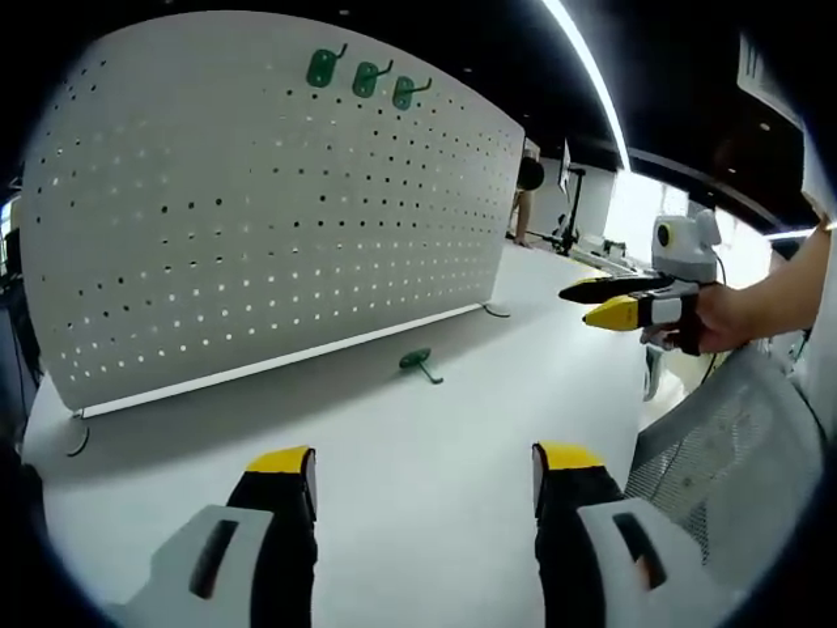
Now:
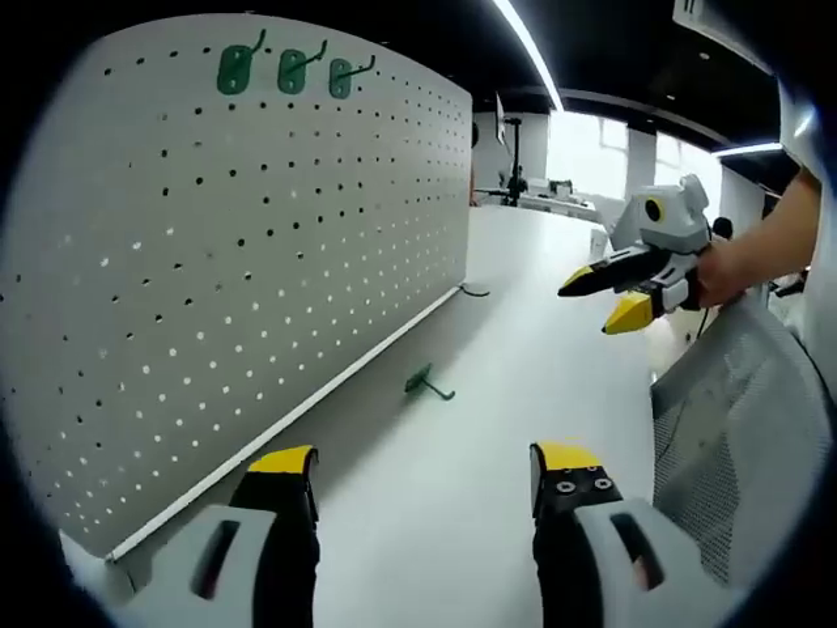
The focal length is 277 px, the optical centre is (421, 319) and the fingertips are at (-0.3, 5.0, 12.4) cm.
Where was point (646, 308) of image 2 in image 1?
[631, 311]
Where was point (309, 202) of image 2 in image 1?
[359, 184]
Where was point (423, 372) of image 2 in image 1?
[421, 355]
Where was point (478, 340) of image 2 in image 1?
[485, 349]
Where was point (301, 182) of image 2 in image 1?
[356, 167]
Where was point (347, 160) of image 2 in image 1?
[397, 160]
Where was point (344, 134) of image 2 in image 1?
[399, 138]
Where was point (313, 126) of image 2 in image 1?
[374, 126]
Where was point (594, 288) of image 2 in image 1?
[594, 299]
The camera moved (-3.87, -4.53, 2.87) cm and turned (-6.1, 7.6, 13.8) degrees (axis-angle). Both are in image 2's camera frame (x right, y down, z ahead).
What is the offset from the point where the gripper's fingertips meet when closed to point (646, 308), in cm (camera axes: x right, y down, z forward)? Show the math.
Same point in image 1: (631, 311)
Lens distortion: too large to triangulate
Depth ≈ 17.0 cm
Right of the camera ≈ 18.3 cm
Down from the camera ≈ -0.9 cm
Offset = (right, down, depth) − fingertips = (18.3, -0.9, 17.0) − (-0.3, 5.0, 12.4) = (18.6, -5.9, 4.6) cm
If I closed now, would that point be between the fingertips? no
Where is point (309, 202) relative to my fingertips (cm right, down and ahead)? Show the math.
Same point in image 1: (359, 184)
Lens distortion: large, but it has little effect on this depth
Corrected for the turn = (359, 184) rotated by (6.1, -7.6, -13.8) degrees = (276, 164)
Parallax in y = 164 − 202 = -38 px
Pixels from centre = 164 − 319 = -155 px
Depth = (focal length × move down − pixels from centre × move ahead) / parallax = (277 × (-4.53) − (-155) × 2.87) / (-38) = (-1254.81 − (-444.85)) / (-38) = -809.96 / (-38) = 21.3 cm
Right of the camera ≈ -9.8 cm
Down from the camera ≈ -10.2 cm
Offset = (right, down, depth) − fingertips = (-9.8, -10.2, 21.3) − (-0.3, 5.0, 12.4) = (-9.5, -15.2, 8.9) cm
If I closed now, would that point be between the fingertips? no
